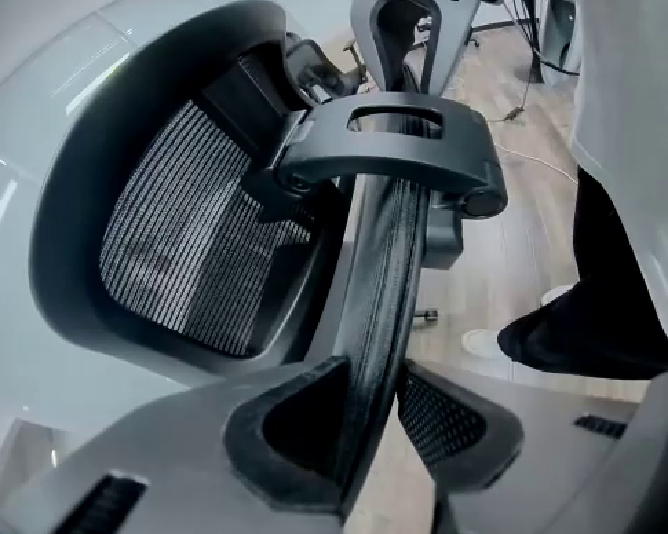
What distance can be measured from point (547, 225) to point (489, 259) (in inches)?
13.47

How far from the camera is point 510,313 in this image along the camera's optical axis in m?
0.634

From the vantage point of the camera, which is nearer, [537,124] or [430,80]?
[430,80]

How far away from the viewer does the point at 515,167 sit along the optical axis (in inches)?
30.99

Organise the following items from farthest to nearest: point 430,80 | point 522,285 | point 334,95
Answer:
1. point 334,95
2. point 522,285
3. point 430,80

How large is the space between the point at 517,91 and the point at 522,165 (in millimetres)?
870

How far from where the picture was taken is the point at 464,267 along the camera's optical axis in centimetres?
80.2

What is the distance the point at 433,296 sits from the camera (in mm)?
844

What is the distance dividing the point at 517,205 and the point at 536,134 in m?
0.605

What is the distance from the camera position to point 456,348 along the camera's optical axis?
0.713 metres

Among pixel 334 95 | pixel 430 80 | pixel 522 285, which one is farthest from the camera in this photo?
pixel 334 95

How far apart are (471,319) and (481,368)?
0.651ft

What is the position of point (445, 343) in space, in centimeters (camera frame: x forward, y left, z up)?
(74.8, -45.0, -32.2)

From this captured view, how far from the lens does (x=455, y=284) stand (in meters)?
0.805

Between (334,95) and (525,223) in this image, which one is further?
(334,95)

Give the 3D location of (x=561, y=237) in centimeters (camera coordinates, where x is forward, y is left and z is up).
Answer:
(58.0, -98.4, 12.9)

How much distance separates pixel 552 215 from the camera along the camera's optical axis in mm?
621

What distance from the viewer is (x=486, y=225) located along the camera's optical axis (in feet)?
2.634

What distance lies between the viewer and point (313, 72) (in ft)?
4.191

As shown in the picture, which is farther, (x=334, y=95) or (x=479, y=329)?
(x=334, y=95)

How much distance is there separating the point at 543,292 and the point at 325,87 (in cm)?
201.4

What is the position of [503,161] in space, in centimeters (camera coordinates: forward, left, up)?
(83.6, -91.6, 59.6)

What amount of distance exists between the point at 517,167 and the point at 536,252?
52.2cm
